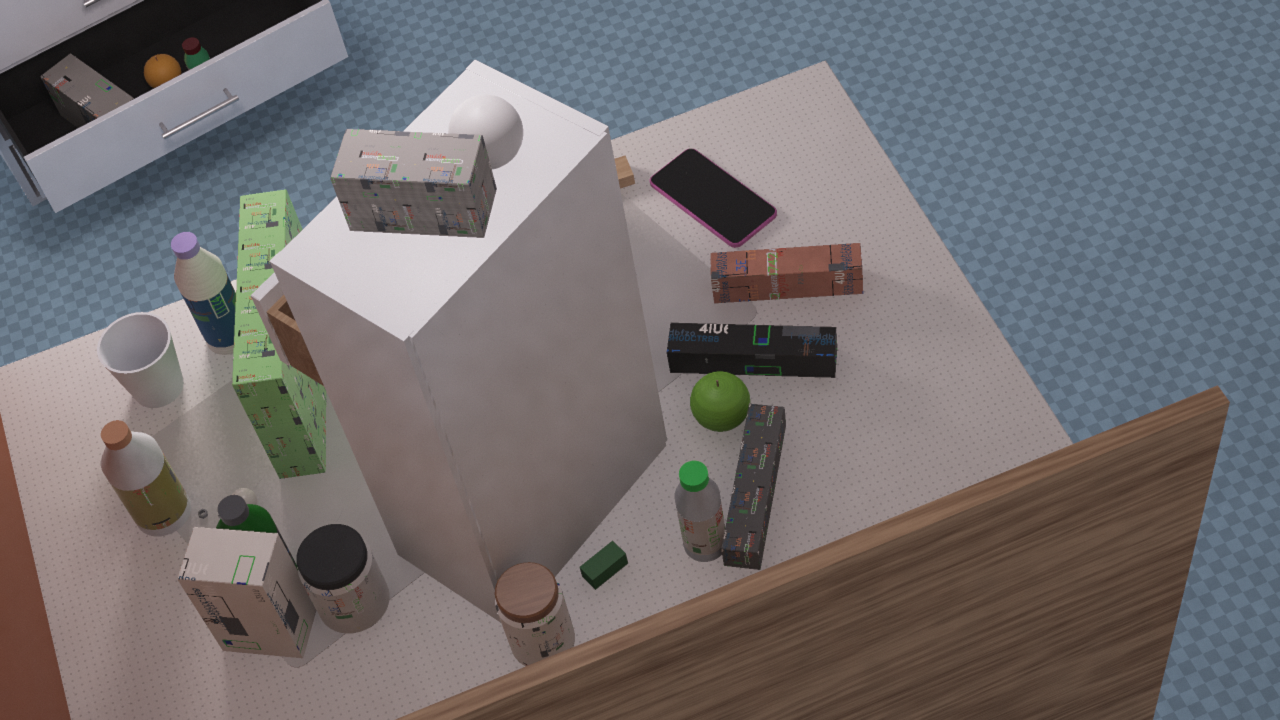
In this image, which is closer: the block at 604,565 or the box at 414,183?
the box

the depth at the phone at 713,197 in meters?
approximately 2.35 metres

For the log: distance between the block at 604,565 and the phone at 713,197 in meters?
approximately 0.53 metres

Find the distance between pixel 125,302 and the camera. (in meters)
approximately 3.41 metres

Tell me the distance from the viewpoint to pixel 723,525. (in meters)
approximately 2.04 metres

